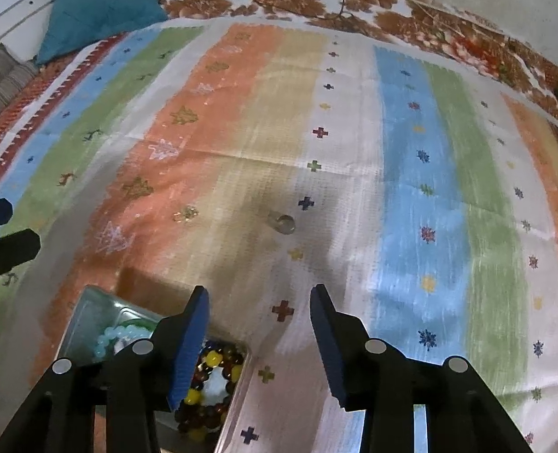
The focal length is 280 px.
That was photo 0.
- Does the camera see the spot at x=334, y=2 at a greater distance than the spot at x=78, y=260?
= yep
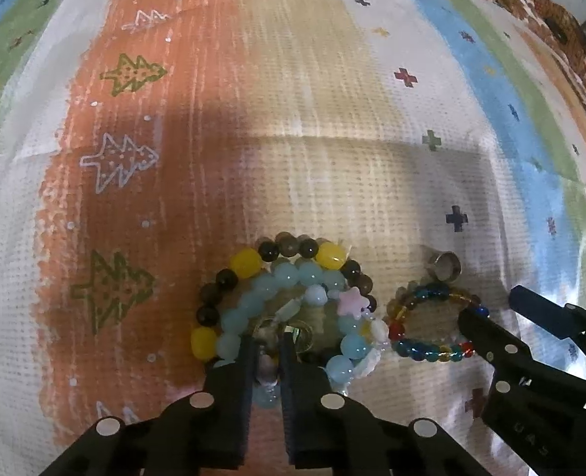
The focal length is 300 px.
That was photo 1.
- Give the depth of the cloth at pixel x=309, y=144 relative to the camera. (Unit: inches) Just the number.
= 6.3
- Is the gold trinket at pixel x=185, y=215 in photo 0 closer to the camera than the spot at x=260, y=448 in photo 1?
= nope
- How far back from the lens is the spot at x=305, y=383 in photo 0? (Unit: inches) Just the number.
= 8.1
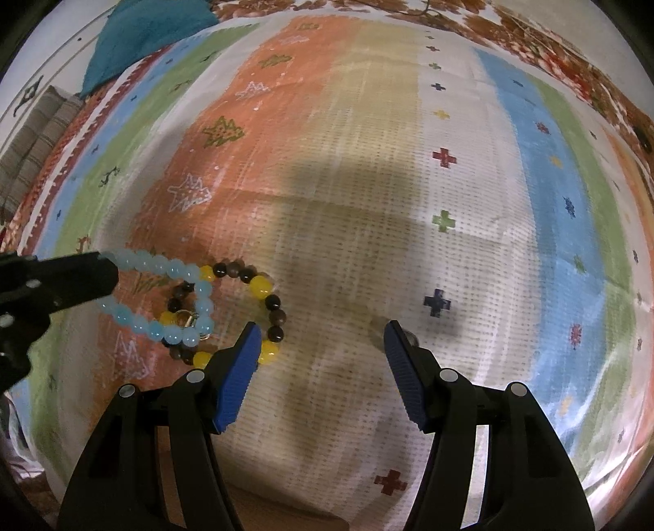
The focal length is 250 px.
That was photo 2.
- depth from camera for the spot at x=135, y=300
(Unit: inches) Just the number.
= 5.7
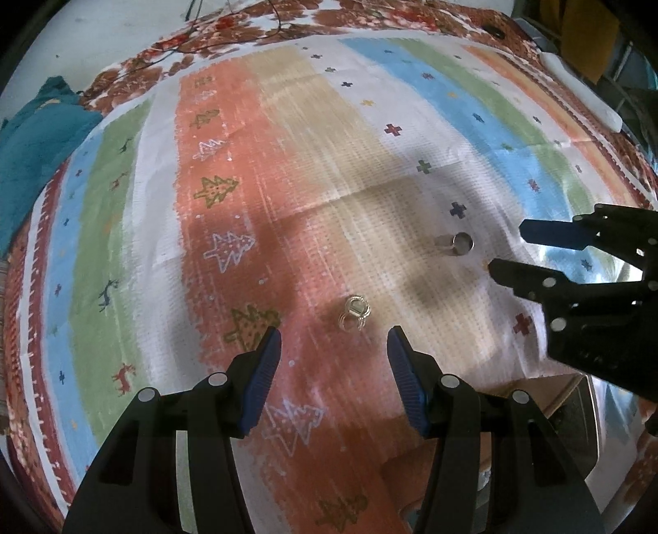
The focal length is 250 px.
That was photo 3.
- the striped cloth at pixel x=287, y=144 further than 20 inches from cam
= nope
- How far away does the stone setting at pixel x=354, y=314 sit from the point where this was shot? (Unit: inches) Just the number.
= 6.7
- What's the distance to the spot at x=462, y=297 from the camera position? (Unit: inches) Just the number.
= 6.9
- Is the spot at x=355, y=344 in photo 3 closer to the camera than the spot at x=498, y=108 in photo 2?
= yep
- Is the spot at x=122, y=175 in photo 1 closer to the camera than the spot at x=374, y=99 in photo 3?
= yep
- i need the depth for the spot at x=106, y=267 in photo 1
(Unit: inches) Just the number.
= 4.6
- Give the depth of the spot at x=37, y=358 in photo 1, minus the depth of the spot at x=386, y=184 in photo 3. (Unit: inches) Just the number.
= -4.6
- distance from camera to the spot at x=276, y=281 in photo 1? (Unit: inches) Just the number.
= 5.2
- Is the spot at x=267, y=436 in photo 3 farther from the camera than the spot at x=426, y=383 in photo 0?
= yep
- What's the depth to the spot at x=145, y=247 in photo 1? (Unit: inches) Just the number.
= 4.9
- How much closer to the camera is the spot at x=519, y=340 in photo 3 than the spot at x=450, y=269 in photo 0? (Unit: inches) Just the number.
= 4.1
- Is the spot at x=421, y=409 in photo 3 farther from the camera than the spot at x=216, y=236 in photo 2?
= nope
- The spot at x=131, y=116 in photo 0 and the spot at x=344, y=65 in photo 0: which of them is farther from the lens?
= spot at x=344, y=65 in photo 0
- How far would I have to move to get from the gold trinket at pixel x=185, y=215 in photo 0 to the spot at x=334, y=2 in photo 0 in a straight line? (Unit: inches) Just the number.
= 28.3
